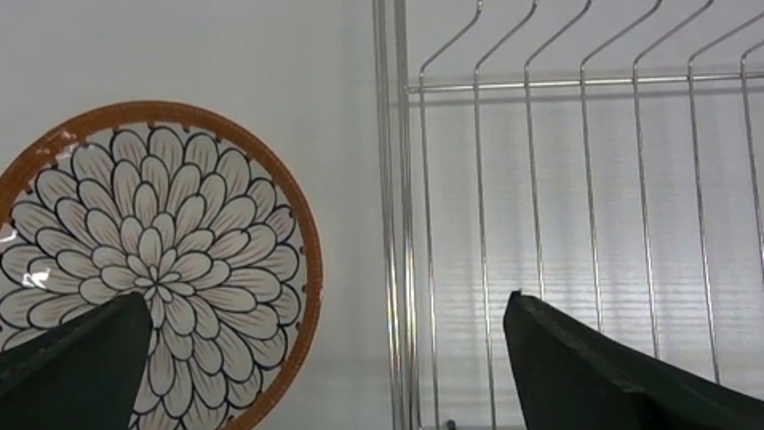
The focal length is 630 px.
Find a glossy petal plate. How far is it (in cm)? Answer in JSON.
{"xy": [159, 199], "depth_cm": 37.6}
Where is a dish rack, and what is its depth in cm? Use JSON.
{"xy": [617, 37], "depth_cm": 37.8}
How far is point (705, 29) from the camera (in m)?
0.378
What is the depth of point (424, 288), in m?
0.366
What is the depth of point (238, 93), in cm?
39.2
